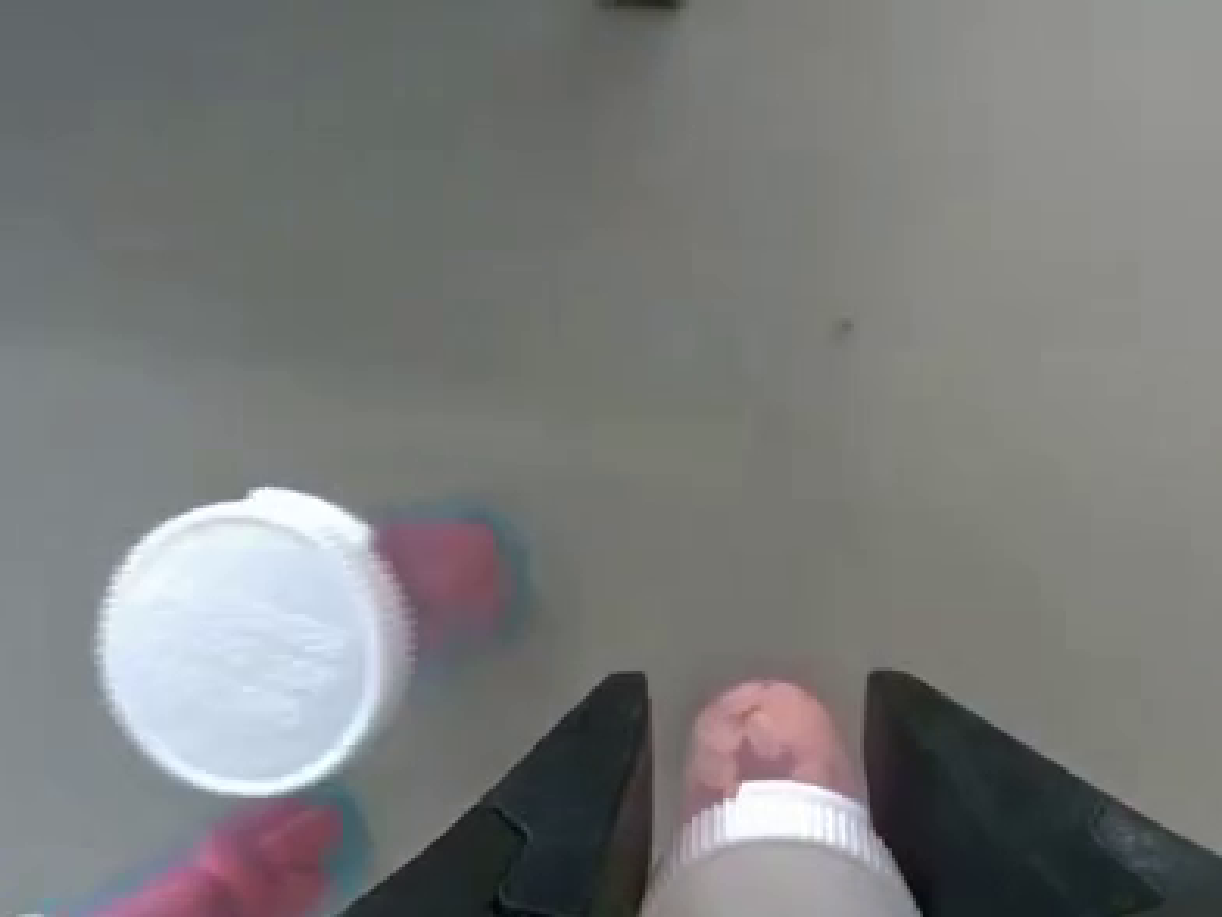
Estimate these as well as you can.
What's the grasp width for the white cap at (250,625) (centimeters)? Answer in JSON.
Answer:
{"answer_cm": 2.9}
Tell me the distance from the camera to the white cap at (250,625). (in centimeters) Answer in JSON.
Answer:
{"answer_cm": 9.2}
